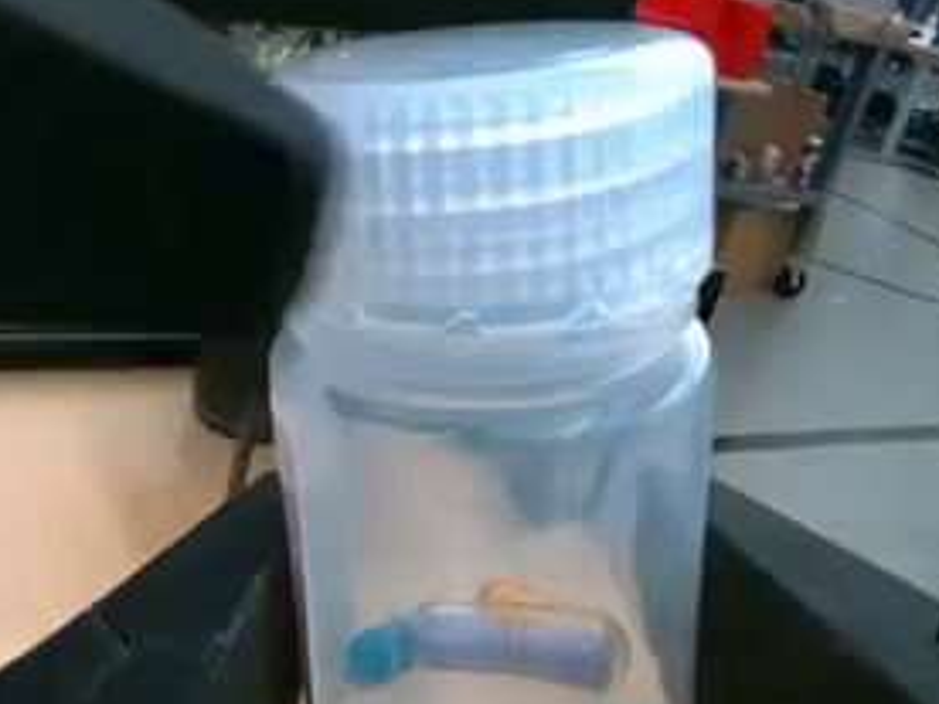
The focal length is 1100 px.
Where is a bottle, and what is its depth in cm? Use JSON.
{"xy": [488, 348], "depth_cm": 7.4}
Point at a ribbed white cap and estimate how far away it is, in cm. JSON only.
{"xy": [518, 212], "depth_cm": 7.1}
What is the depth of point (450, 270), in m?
0.072
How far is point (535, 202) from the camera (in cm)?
7.1
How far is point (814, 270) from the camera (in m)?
4.010
